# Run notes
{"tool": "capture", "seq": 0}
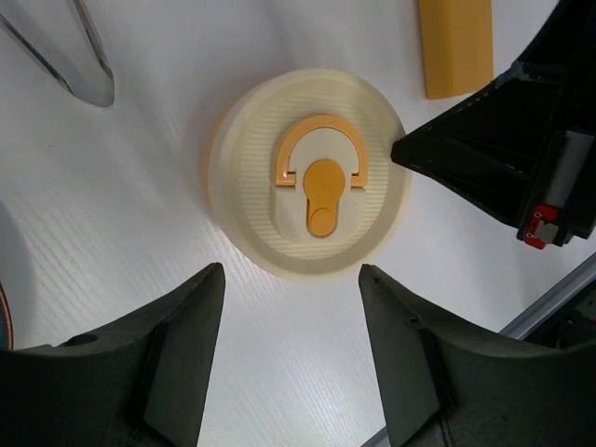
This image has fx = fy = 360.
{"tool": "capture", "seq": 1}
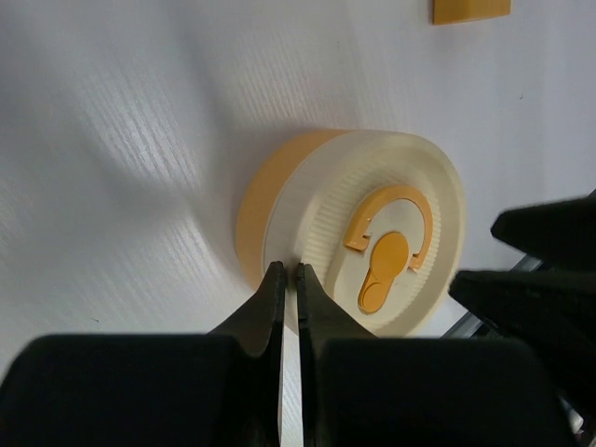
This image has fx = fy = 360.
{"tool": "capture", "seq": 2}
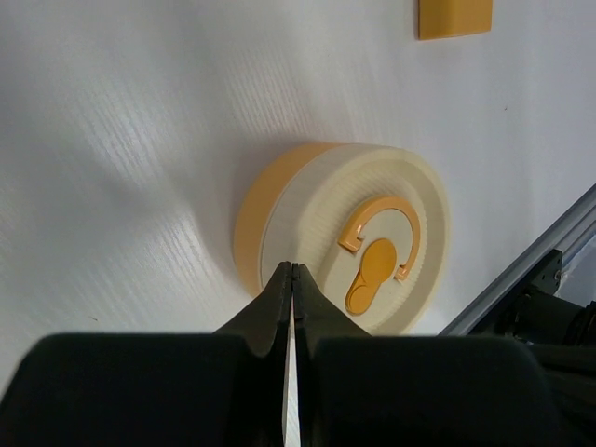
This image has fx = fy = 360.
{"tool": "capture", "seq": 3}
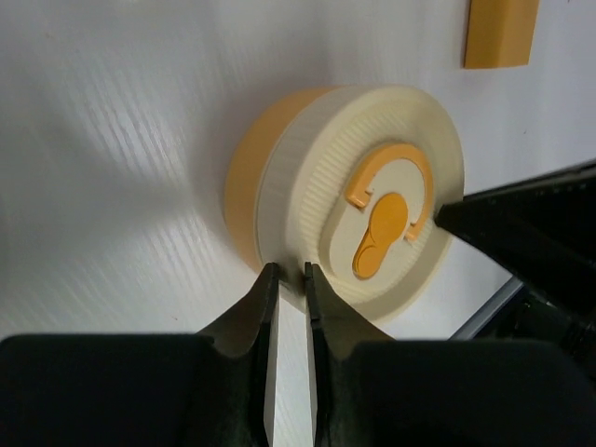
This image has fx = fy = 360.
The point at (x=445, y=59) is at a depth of 10.1 in.
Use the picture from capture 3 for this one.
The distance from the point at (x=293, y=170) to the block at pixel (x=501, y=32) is 8.3 in.
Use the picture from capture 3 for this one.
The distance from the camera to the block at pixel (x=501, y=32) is 9.7 in.
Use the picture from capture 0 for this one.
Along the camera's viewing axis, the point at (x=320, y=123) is 7.3 in out.
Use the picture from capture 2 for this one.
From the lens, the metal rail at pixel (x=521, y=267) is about 17.4 in away.
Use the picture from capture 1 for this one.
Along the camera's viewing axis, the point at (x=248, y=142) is 7.5 in out.
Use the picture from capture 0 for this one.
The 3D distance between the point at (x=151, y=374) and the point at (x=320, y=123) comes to 5.7 in.
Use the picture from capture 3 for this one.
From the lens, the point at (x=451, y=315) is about 15.1 in away.
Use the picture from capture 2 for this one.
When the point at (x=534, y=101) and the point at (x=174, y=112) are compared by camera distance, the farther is the point at (x=534, y=101).
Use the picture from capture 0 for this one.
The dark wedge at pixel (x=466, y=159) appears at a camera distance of 6.9 in.
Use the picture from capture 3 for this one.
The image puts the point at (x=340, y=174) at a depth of 5.7 in.
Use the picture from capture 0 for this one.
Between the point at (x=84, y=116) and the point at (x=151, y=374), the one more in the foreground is the point at (x=151, y=374).
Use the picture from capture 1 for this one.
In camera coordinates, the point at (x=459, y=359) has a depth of 1.3 in.
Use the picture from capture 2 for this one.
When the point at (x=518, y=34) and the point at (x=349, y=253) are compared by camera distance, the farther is the point at (x=518, y=34).
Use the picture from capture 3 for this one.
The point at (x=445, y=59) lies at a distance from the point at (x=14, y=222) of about 10.7 in.
